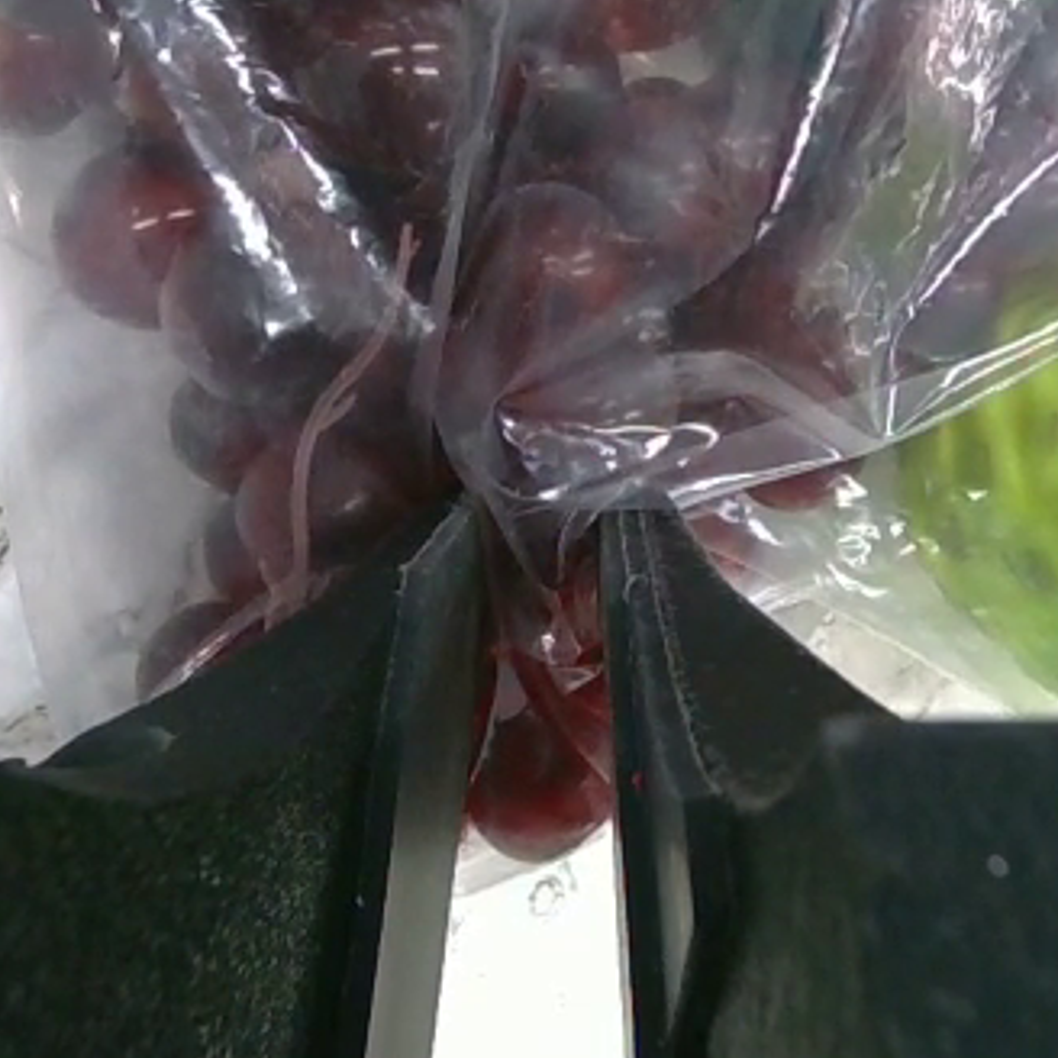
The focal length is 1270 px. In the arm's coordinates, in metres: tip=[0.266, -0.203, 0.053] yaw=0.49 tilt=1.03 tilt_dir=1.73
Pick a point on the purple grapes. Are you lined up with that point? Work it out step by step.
Purple grapes: pixel (369, 108)
Going straight down, the gripper lands at: (415, 493)
Error right in the image: about -0.029 m
Error up in the image: about 0.038 m
Image right, in the arm's axes = (cos(yaw), sin(yaw)) = (cos(0.49), sin(0.49)) = (0.882, 0.471)
Image up, in the arm's axes = (-sin(yaw), cos(yaw)) = (-0.471, 0.882)
Move = error right * image right + error up * image up = -0.029 * (0.882, 0.471) + 0.038 * (-0.471, 0.882) = (-0.043, 0.020) m
Target = tip + move = (0.266, -0.203) + (-0.043, 0.020) = (0.223, -0.183) m
Distance to move = sqrt((-0.043)^2 + 0.020^2) = 0.047 m
Lined up (within 0.02 m)? 0.047 >= 0.02, so no
